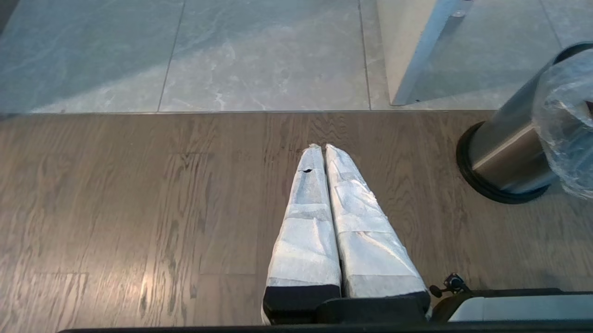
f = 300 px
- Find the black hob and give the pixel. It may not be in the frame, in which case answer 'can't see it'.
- can't see it
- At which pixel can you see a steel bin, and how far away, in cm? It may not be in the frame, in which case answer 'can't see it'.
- (500,152), 64.9 cm
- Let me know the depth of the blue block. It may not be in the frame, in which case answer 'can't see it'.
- can't see it
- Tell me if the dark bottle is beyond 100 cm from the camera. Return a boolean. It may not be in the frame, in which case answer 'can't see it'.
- can't see it
